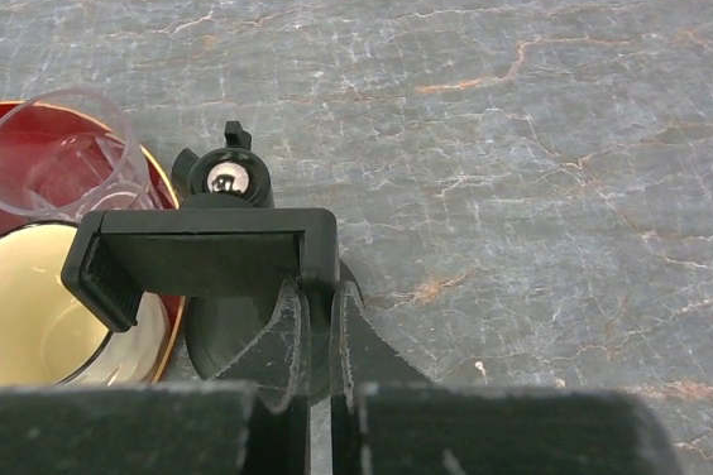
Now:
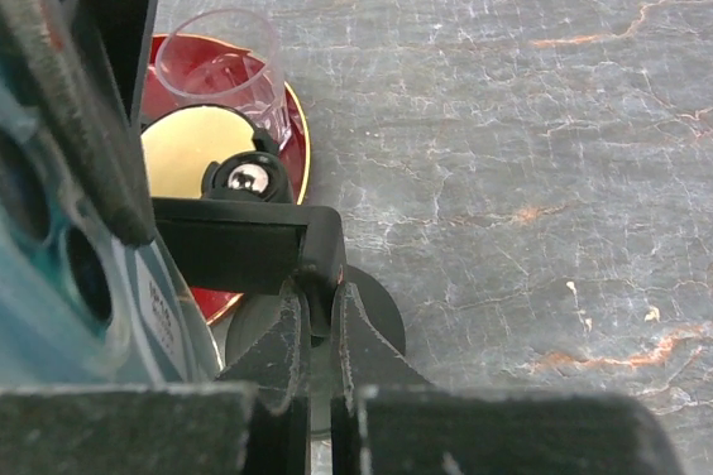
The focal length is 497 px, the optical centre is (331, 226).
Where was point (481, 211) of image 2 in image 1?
[381, 290]
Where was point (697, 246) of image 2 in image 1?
[593, 307]
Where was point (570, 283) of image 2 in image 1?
[479, 363]
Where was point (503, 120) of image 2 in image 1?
[396, 181]
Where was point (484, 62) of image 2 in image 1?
[371, 114]
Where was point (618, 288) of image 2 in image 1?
[525, 363]
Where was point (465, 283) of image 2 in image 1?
hidden
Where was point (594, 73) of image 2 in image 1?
[482, 122]
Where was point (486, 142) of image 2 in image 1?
[380, 208]
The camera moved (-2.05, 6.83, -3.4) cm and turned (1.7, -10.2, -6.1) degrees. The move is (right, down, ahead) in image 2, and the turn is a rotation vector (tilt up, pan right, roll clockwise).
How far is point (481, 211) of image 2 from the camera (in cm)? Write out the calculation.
In image 1: (381, 290)
Lens distortion: small
With the camera's turn undone = (381, 290) rotated by (-1.7, 10.2, 6.1) degrees = (465, 317)
Shift in y = 317 − 211 = 106 px
Pixels from centre = 317 − 226 = 91 px
Depth = (focal length × move down − pixels from centre × move ahead) / shift = (497 × 6.83 − 91 × (-3.4)) / 106 = (3394.51 − (-309.4)) / 106 = 3703.91 / 106 = 34.9 cm
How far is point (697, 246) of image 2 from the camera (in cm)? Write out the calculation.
In image 1: (593, 307)
Lens distortion: small
With the camera's turn undone = (593, 307) rotated by (-1.7, 10.2, 6.1) degrees = (708, 369)
Shift in y = 369 − 246 = 123 px
Pixels from centre = 369 − 226 = 143 px
Depth = (focal length × move down − pixels from centre × move ahead) / shift = (497 × 6.83 − 143 × (-3.4)) / 123 = (3394.51 − (-486.2)) / 123 = 3880.71 / 123 = 31.6 cm
